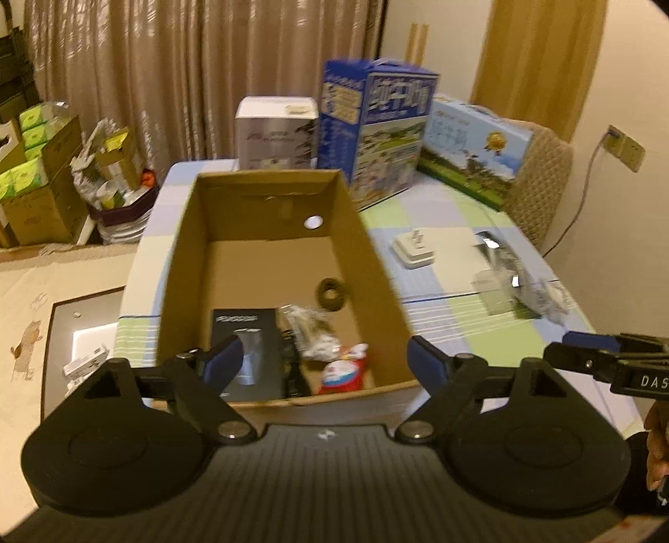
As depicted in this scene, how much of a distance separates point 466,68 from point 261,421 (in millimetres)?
934

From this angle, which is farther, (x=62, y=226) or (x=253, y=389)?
(x=62, y=226)

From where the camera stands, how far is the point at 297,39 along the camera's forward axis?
117.9cm

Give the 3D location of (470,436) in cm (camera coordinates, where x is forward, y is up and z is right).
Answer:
(5.4, -3.6, 3.1)

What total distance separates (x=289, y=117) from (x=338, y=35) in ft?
3.616

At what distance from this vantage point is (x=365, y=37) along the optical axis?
1180mm

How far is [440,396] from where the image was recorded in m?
0.073

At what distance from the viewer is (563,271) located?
93.2 cm

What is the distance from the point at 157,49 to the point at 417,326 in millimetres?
1571

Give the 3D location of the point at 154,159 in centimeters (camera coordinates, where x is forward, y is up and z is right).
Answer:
(144.8, 57.2, -93.9)

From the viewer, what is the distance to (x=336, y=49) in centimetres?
122.9

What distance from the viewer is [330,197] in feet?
1.557

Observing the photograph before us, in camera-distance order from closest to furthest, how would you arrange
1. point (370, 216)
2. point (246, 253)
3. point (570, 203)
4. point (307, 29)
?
point (246, 253) < point (370, 216) < point (570, 203) < point (307, 29)

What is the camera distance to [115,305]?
602mm

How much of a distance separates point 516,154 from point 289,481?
2.439ft

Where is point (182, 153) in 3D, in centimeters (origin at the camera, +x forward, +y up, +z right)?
(148.0, 59.9, -77.7)

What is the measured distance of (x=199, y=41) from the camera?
3.477 feet

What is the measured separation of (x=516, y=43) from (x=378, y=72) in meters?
0.570

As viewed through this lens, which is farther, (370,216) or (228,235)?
(370,216)

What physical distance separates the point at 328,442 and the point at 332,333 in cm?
32.7

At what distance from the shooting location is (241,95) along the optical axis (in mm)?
1333

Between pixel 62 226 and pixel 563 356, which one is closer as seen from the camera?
pixel 563 356

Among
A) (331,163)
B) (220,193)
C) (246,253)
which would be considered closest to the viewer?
(220,193)
